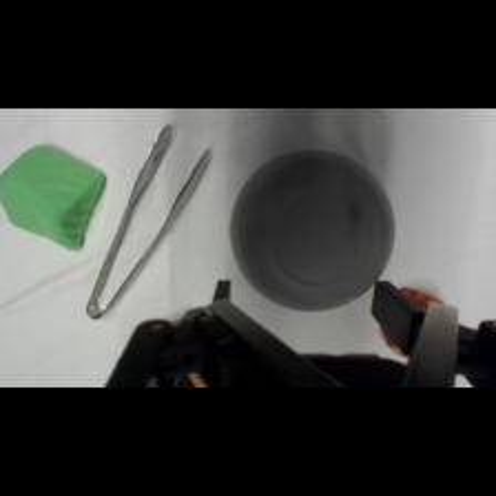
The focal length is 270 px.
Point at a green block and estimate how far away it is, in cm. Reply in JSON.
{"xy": [52, 195], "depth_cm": 26.5}
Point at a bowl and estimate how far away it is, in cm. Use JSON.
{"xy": [313, 229], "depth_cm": 23.8}
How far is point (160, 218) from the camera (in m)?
0.303
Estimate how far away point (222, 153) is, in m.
0.287
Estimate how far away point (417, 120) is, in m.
0.269
